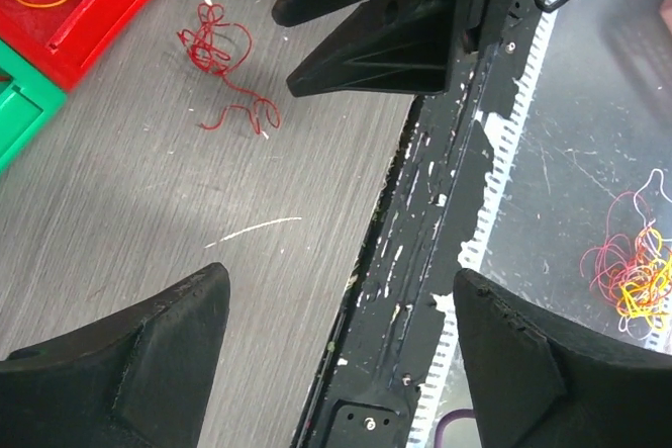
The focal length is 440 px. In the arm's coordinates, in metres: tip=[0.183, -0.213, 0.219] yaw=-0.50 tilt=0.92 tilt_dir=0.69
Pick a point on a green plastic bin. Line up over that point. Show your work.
Green plastic bin: pixel (2, 110)
Spot straight below the gripper: (226, 234)
Gap right in the picture ≈ -0.128 m
Gap up in the picture ≈ 0.075 m
Picture right, in the arm's axes = (cos(yaw), sin(yaw)) = (cos(-0.50), sin(-0.50)) = (0.878, -0.479)
Picture up, in the arm's axes = (-sin(yaw), cos(yaw)) = (0.479, 0.878)
Move = gap right × picture right + gap up × picture up = -0.128 × (0.878, -0.479) + 0.075 × (0.479, 0.878) = (-0.076, 0.127) m
New position = tip + move = (0.183, -0.213) + (-0.076, 0.127) = (0.107, -0.086) m
Distance to move = √((-0.076)² + 0.127²) = 0.148 m
Lined up before moving (within 0.02 m)? 0.148 ≥ 0.02, so no
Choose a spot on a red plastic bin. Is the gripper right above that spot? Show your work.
Red plastic bin: pixel (59, 35)
Spot straight below the gripper: (226, 234)
Gap right in the picture ≈ -0.100 m
Gap up in the picture ≈ 0.118 m
Picture right, in the arm's axes = (cos(yaw), sin(yaw)) = (cos(-0.50), sin(-0.50)) = (0.878, -0.479)
Picture up, in the arm's axes = (-sin(yaw), cos(yaw)) = (0.479, 0.878)
Move = gap right × picture right + gap up × picture up = -0.100 × (0.878, -0.479) + 0.118 × (0.479, 0.878) = (-0.031, 0.152) m
New position = tip + move = (0.183, -0.213) + (-0.031, 0.152) = (0.152, -0.061) m
Distance to move = √((-0.031)² + 0.152²) = 0.155 m
Lined up (within 0.02 m)? 0.155 ≥ 0.02, so no
